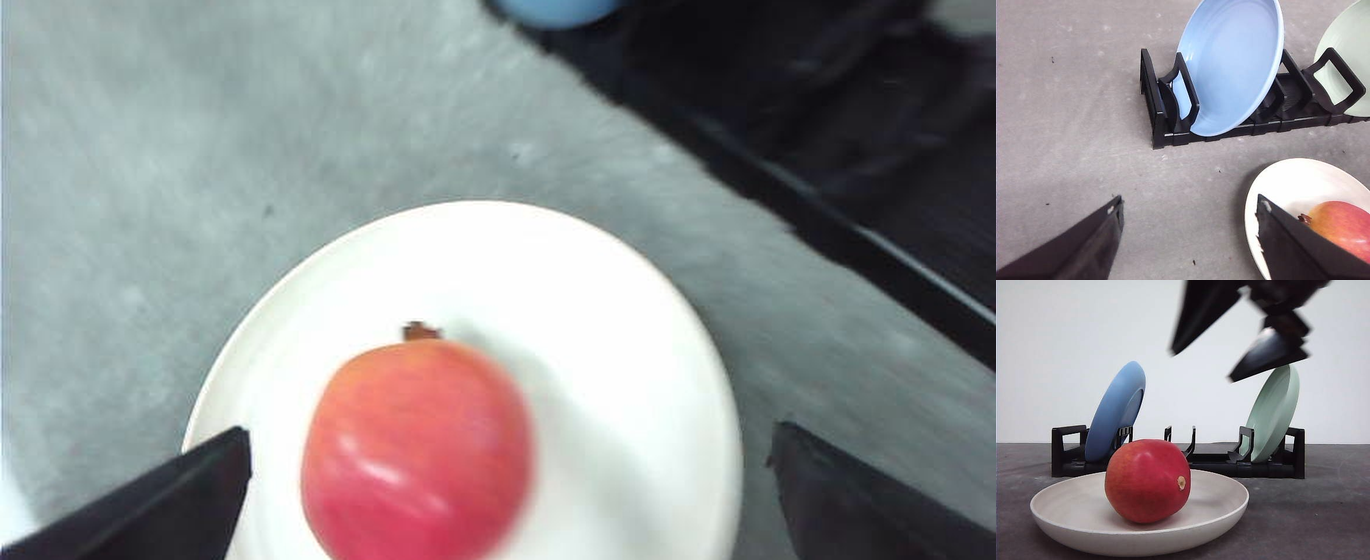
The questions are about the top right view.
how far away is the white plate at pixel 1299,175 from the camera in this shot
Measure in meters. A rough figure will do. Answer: 0.38 m
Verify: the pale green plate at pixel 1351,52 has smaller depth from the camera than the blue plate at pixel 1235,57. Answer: No
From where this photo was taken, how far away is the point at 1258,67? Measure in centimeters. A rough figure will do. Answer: 31 cm
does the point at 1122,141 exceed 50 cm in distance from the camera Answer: No
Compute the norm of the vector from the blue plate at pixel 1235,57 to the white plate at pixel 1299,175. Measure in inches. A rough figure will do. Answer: 7 in
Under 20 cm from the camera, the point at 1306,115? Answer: No
